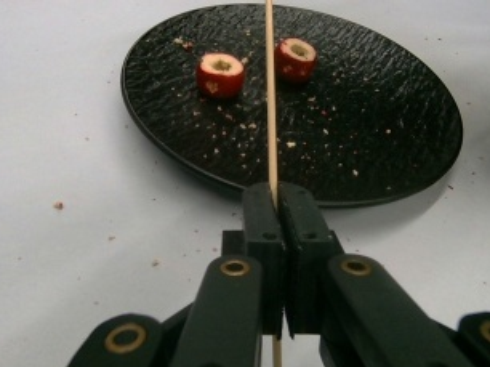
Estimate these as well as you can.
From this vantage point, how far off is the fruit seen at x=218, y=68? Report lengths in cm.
21.5cm
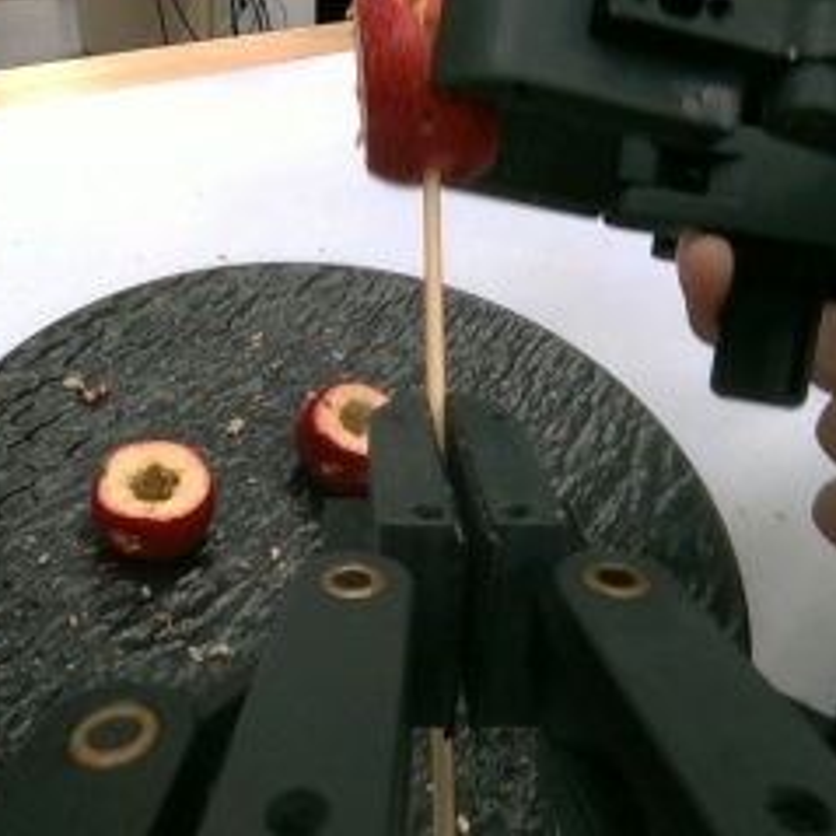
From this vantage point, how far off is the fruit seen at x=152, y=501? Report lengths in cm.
18.4cm
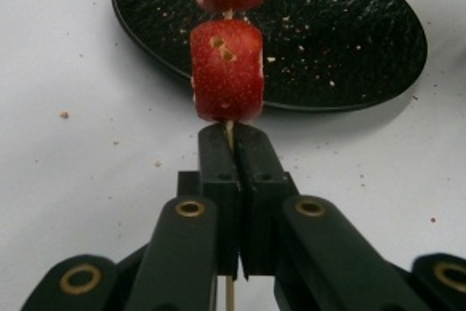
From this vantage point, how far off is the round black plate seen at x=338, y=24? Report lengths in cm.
24.4cm
